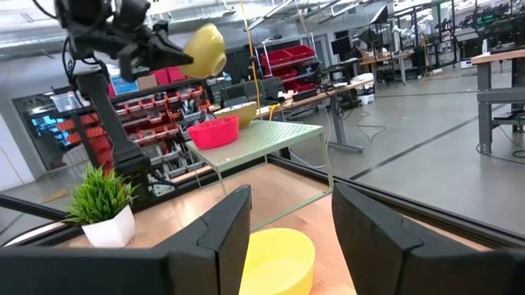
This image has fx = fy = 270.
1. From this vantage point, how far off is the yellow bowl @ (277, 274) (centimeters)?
35.0 cm, roughly.
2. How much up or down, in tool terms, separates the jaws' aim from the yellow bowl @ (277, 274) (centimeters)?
Moving 22.3 cm down aligns it.
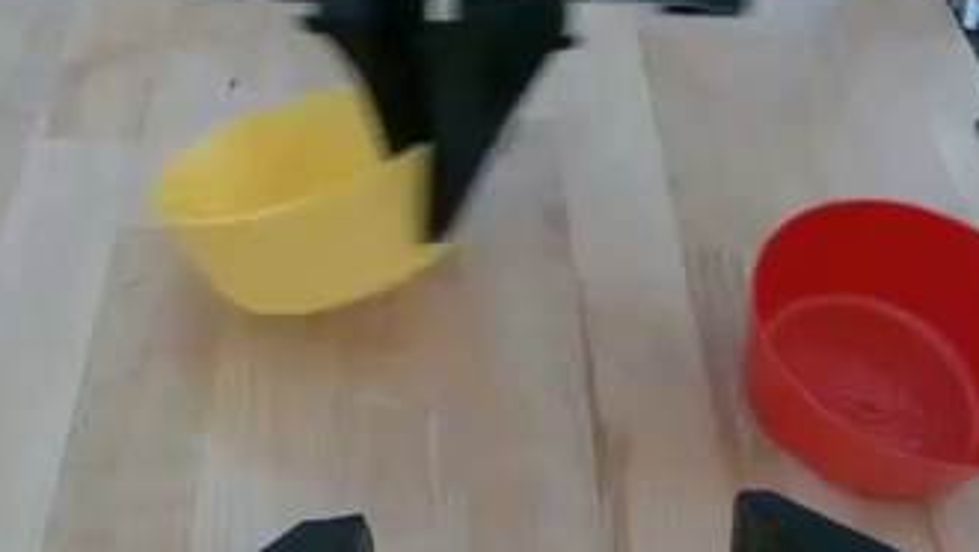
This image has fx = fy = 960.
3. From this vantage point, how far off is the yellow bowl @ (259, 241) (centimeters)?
30.9 cm, roughly.
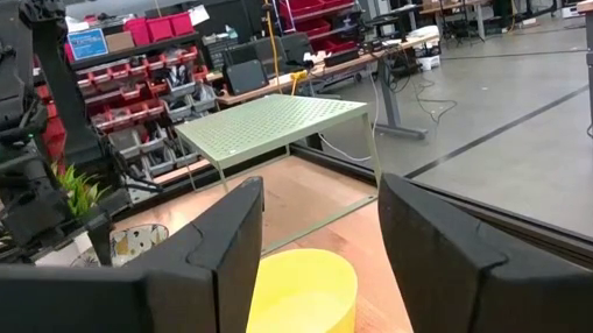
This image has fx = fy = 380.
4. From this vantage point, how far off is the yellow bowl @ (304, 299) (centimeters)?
36.2 cm, roughly.
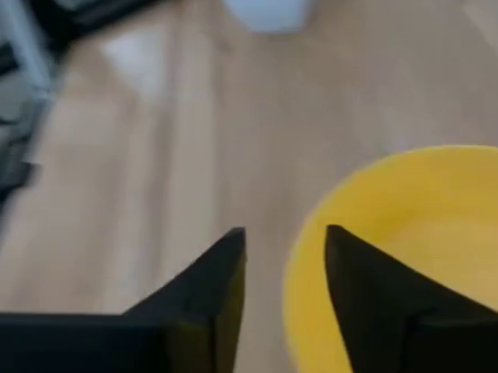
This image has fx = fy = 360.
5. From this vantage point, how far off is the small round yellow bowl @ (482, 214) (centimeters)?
17.6 cm, roughly.
